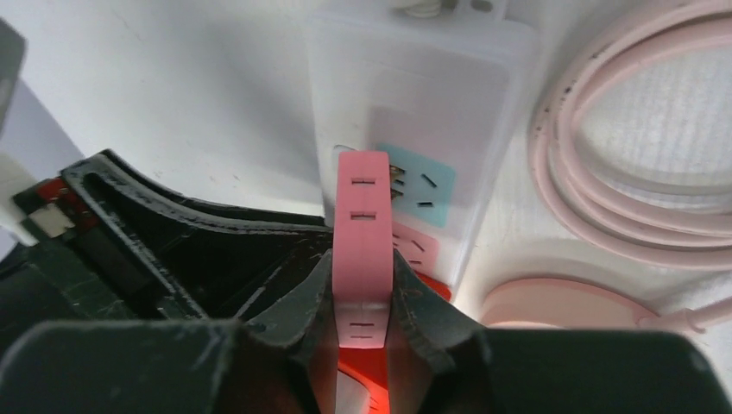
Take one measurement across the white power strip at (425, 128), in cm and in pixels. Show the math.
Actual span ≈ 7.4 cm
Opposite edges: (312, 92), (502, 153)
Span in the image = √((502 - 312)² + (153 - 92)²) = 200 px
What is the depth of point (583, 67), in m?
0.112
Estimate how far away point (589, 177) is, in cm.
13.2
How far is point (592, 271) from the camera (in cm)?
16.9
